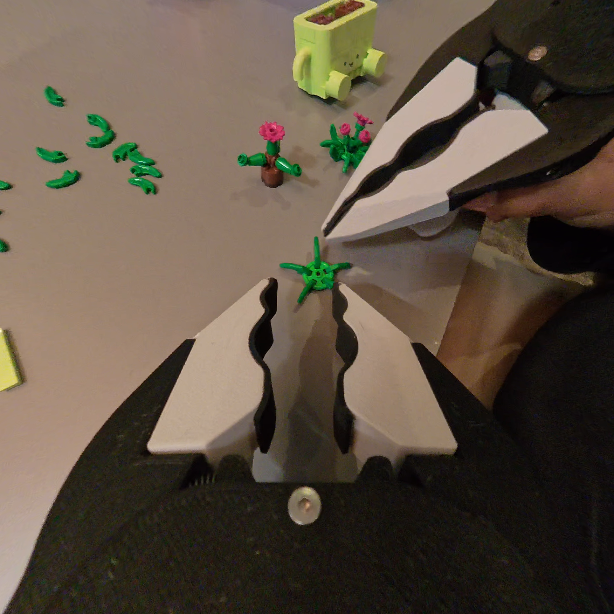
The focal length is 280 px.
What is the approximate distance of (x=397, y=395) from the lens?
7.5 centimetres

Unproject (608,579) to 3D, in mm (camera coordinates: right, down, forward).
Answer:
(124, 112, 111)

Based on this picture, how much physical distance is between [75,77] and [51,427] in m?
0.249

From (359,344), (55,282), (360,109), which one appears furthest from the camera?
(360,109)

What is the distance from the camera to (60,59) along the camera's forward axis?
222 mm

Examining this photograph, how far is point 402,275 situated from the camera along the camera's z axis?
189 mm

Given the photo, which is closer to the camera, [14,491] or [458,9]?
[14,491]

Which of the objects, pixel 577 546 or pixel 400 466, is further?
pixel 577 546

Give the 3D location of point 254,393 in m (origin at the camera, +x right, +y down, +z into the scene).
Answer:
(-0.014, 0.024, 0.076)

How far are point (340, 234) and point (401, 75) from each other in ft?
0.710

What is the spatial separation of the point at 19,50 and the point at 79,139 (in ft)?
0.336

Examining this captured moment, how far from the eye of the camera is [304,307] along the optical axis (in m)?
0.172

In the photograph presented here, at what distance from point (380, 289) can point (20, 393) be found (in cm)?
20.0

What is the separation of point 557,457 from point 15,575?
0.815 ft

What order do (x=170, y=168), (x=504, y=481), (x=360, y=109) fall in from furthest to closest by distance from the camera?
1. (x=360, y=109)
2. (x=170, y=168)
3. (x=504, y=481)

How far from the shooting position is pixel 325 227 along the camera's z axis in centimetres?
16.2

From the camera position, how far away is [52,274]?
161 millimetres

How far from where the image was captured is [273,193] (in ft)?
0.658

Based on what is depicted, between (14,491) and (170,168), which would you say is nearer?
(14,491)

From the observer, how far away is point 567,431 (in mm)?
141

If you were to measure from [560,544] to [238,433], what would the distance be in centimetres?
6.4

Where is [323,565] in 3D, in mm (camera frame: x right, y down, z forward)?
(3, 40, 42)

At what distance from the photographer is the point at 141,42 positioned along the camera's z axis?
241 millimetres
